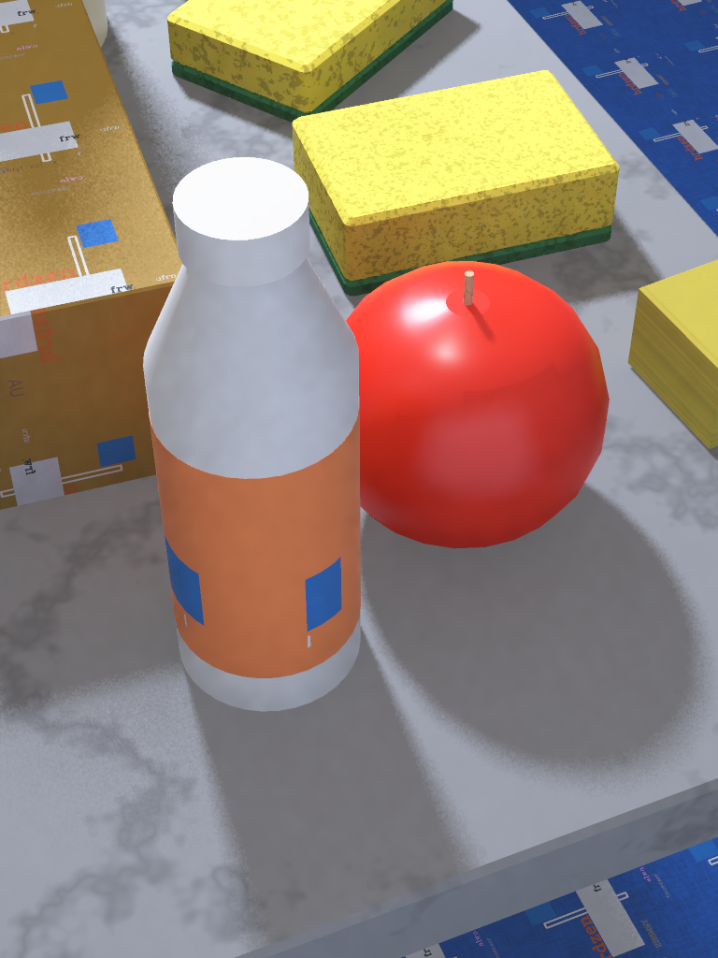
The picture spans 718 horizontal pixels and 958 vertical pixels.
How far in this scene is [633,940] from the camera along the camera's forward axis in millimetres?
1458

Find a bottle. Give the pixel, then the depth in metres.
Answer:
(256,443), 0.401 metres

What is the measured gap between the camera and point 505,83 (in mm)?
628

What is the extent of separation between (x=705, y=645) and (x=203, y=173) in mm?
204

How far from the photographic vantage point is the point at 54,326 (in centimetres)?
48.4

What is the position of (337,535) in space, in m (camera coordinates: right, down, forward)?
(-0.005, 0.014, 0.438)

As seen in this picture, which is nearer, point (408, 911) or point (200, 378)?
point (200, 378)

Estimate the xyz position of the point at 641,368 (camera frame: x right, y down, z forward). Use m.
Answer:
(0.092, -0.036, 0.564)

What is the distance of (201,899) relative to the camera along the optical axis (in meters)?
0.436

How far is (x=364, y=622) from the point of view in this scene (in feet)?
1.631

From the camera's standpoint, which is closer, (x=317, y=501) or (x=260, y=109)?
(x=317, y=501)

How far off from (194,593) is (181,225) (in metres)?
0.111

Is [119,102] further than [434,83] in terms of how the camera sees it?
No

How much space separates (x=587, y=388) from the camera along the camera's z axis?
0.478 meters

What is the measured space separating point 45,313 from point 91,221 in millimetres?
40

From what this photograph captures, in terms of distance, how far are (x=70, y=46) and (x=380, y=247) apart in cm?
12.1

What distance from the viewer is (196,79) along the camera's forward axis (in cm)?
68.3

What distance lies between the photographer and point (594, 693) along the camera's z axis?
1.573ft
